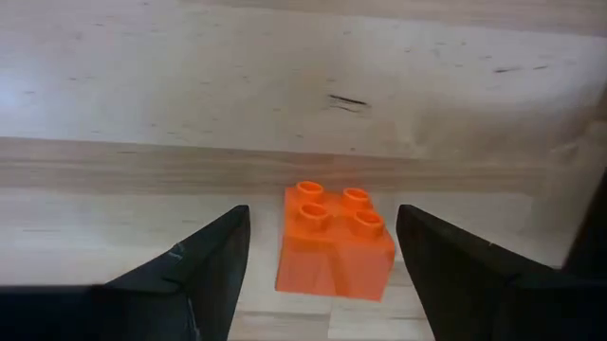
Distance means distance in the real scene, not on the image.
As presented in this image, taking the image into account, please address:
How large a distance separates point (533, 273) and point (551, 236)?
83 mm

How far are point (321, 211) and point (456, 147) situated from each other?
0.184 ft

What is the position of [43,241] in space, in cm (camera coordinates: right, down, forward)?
(-10.1, 2.8, 11.9)

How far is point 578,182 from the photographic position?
4.55 inches

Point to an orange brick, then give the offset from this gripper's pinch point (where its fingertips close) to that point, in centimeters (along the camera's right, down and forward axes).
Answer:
(336,241), offset (-0.2, 0.1, -2.7)

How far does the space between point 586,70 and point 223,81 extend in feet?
0.393

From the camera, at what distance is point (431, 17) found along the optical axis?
9.4 cm

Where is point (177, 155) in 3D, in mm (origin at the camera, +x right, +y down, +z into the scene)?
(-44, -5, 108)

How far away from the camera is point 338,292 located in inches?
3.38

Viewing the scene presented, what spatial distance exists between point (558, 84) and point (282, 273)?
0.109m

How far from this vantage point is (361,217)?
93 millimetres

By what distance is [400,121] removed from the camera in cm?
10.6

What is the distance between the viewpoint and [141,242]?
120mm

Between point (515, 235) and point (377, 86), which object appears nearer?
point (377, 86)

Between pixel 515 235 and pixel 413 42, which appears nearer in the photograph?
pixel 413 42

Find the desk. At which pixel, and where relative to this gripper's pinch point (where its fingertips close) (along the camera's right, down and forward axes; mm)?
(284, 85), offset (-17, -46, -9)

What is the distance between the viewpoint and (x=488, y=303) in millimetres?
64

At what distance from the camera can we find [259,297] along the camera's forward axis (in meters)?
0.132

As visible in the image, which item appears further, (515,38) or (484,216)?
(484,216)
